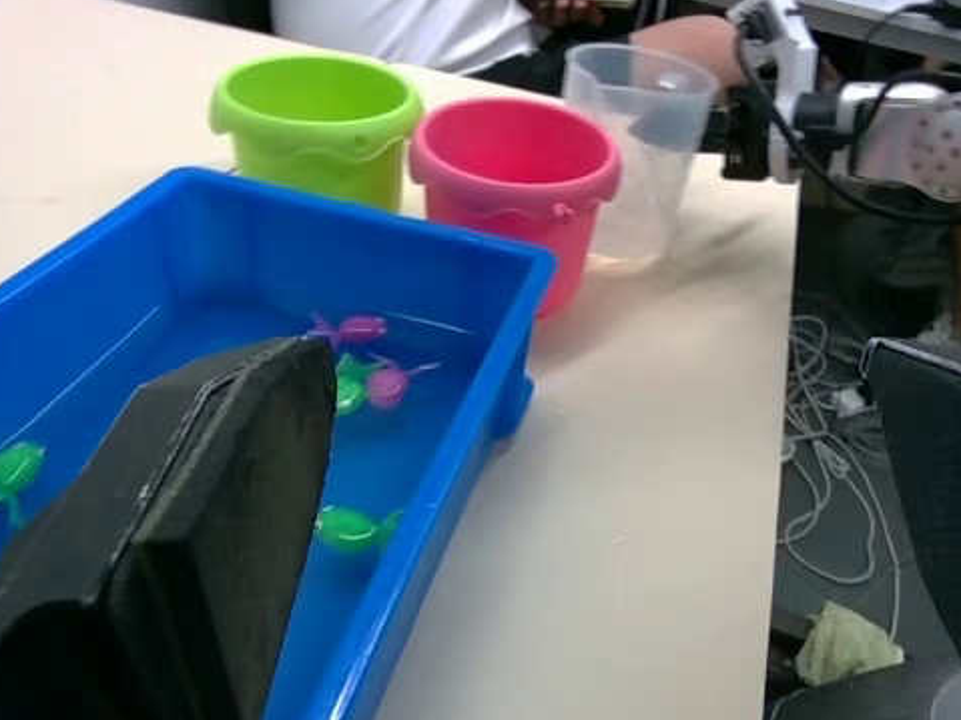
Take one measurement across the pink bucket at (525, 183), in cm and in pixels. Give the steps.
Physical size ≈ 11.2 cm
Opposite edges: (440, 109), (590, 239)
Size in the image = √((590 − 440)² + (239 − 109)²) = 198 px
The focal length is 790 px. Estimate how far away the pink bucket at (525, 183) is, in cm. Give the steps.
Distance from the camera = focal length × physical size / size in the image = 790 × 11.2 / 198 = 44.7 cm
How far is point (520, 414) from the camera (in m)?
0.378
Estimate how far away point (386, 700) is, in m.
0.268
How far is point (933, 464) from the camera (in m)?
0.084
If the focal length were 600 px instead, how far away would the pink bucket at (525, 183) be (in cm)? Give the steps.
Distance from the camera = focal length × physical size / size in the image = 600 × 11.2 / 198 = 33.9 cm
